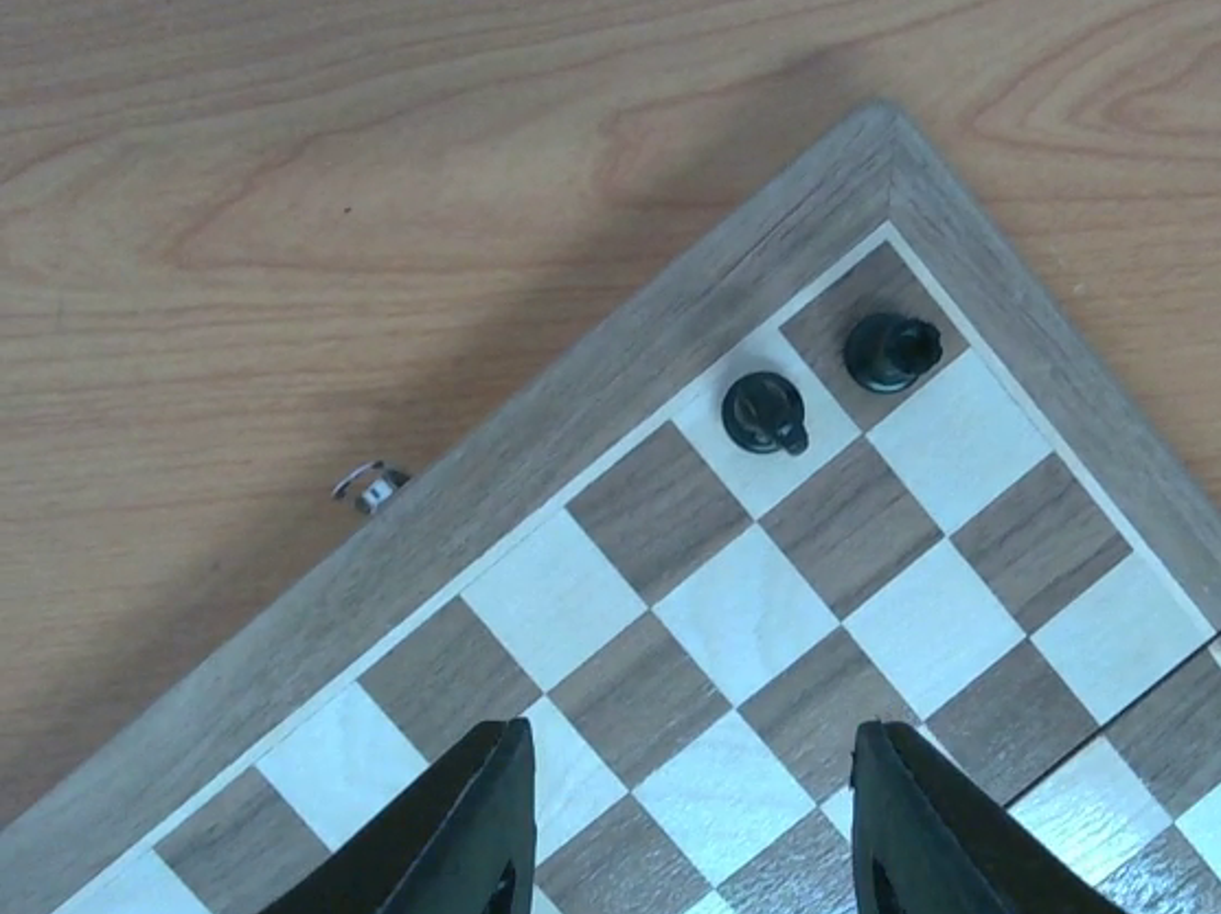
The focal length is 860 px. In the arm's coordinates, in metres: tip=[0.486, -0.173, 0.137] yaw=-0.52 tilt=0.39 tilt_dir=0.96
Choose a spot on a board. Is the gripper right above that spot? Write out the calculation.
Board: at (989, 564)
Going straight down, the gripper lands at: (682, 600)
Error right in the image ≈ 0.069 m
Error up in the image ≈ 0.008 m
Image right, in the arm's axes = (cos(yaw), sin(yaw)) = (cos(-0.52), sin(-0.52)) = (0.868, -0.497)
Image up, in the arm's axes = (-sin(yaw), cos(yaw)) = (0.497, 0.868)
Move = error right × image right + error up × image up = 0.069 × (0.868, -0.497) + 0.008 × (0.497, 0.868) = (0.064, -0.027) m
Target = tip + move = (0.486, -0.173) + (0.064, -0.027) = (0.550, -0.200) m
Length of the move = √(0.064² + (-0.027)²) = 0.069 m
Lined up (within 0.02 m)? 0.069 ≥ 0.02, so no
